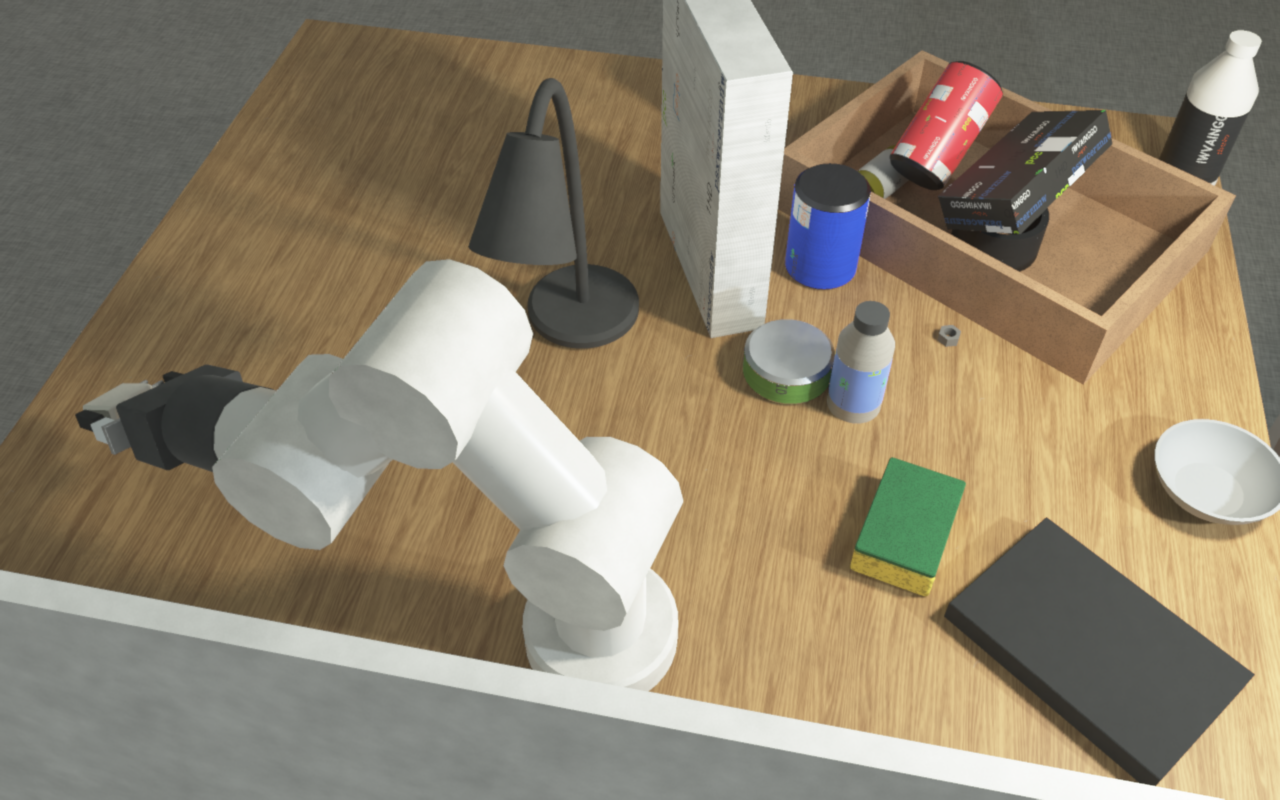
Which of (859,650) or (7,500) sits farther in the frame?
(7,500)

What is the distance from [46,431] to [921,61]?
99.9 cm

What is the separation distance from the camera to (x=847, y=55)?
295.0cm

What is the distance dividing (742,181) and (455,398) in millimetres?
411

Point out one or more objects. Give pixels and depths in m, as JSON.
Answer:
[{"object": "box", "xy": [1025, 171], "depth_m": 1.135}]

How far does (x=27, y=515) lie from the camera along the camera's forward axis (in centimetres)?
101.5

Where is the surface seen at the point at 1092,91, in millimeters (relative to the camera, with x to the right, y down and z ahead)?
(1107, -755, 2845)

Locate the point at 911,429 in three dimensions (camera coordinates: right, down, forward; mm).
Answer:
(251, 27, 1075)

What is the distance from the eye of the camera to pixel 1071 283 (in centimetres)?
119.6

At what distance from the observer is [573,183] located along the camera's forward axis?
103.4 cm

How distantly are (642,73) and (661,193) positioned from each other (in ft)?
0.890

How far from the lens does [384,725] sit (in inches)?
29.94

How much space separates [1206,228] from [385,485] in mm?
833

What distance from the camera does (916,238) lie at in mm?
1155

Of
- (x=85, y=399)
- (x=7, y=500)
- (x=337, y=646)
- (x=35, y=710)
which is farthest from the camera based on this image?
(x=85, y=399)

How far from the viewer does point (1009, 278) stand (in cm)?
110.0

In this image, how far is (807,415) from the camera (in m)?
1.086

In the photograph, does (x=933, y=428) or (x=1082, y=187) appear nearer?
(x=933, y=428)
